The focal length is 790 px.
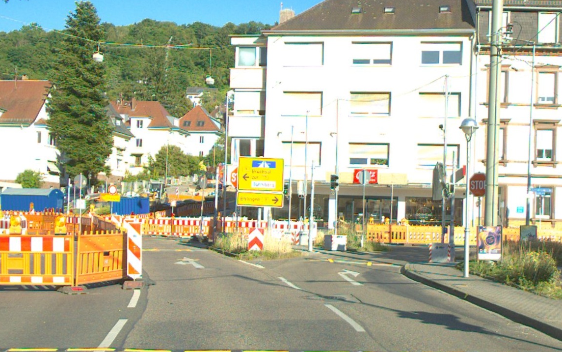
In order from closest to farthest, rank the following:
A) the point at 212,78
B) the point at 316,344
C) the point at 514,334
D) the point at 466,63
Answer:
the point at 316,344, the point at 514,334, the point at 212,78, the point at 466,63

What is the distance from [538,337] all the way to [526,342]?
55 centimetres

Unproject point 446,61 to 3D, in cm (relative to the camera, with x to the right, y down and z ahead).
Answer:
(1103, -725, 5307)

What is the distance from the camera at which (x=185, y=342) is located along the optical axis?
30.7 ft

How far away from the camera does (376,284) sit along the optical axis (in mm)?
17655

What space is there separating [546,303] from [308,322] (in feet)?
16.5

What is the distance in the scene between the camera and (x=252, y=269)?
70.2 ft

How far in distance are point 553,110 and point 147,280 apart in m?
36.9

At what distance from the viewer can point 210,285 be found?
17.1 m

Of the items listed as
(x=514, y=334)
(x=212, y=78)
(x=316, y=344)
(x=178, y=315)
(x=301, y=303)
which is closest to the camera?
(x=316, y=344)

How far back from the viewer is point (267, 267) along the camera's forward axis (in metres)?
22.5

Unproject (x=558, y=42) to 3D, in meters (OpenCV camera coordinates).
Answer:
(16.76, -7.66, 48.03)

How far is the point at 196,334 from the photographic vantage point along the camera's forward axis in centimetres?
1001

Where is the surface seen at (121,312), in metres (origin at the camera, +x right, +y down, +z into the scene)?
(-2.44, 1.99, 12.09)

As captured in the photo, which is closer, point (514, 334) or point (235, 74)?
point (514, 334)

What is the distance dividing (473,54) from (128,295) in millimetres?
37348

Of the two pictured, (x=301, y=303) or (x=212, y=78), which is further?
(x=212, y=78)

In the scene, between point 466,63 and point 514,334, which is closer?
point 514,334

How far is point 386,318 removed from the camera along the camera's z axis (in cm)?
1183

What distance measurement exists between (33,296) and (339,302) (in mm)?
5567

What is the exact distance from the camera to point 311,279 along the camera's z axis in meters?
19.1

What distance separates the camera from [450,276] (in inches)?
758

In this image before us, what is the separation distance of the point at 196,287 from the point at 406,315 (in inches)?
224
